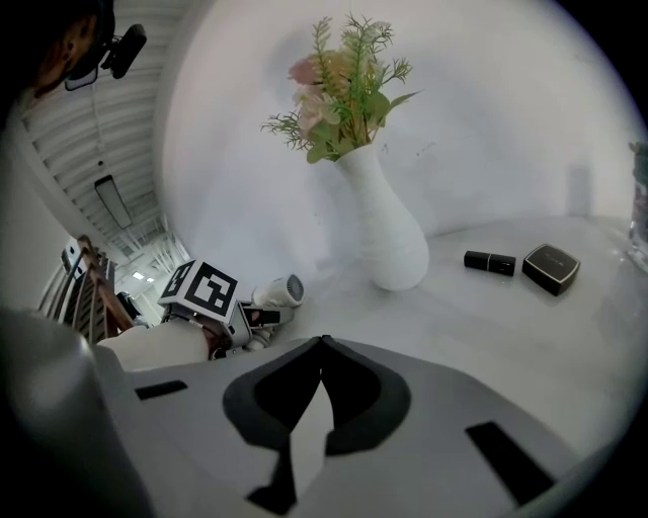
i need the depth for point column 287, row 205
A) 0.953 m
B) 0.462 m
B) 0.462 m
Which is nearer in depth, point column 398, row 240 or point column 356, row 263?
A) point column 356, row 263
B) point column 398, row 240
B) point column 398, row 240
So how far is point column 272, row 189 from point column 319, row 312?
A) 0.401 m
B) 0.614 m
A) 0.401 m
